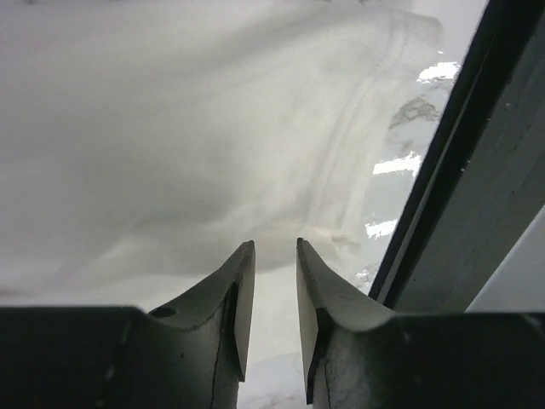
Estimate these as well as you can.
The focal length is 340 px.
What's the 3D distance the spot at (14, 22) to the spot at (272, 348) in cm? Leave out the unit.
26.2
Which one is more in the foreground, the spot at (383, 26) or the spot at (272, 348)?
spot at (383, 26)
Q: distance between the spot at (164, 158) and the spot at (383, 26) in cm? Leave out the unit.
10.5
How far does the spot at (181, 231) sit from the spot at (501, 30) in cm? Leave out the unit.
18.2
